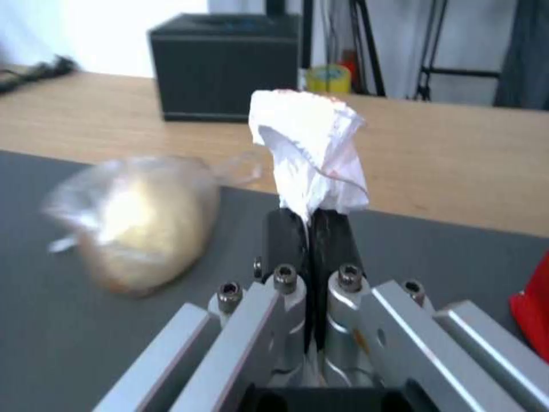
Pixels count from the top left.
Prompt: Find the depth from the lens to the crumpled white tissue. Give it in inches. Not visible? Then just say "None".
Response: 4.4 in

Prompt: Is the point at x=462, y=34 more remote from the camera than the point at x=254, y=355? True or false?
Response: true

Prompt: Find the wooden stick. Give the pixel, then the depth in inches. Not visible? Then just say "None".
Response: None

